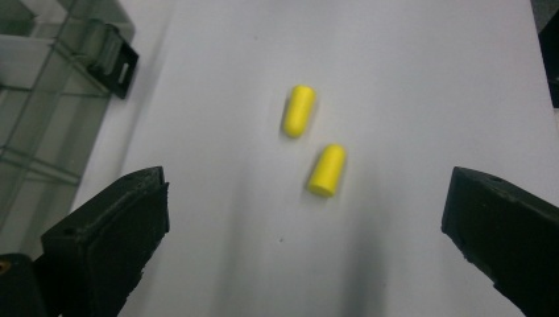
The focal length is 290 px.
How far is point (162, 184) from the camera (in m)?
0.08
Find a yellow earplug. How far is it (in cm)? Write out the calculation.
Position in the image: (328, 168)
Endpoints: (319, 195), (336, 145)
Apparent size = √((336 − 319)² + (195 − 145)²) = 53 px
Physical size ≈ 2.5 cm
Distance = focal length × physical size ÷ apparent size = 290 × 2.5 ÷ 53 = 13.7 cm
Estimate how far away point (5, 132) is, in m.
0.15
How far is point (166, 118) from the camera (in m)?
0.15
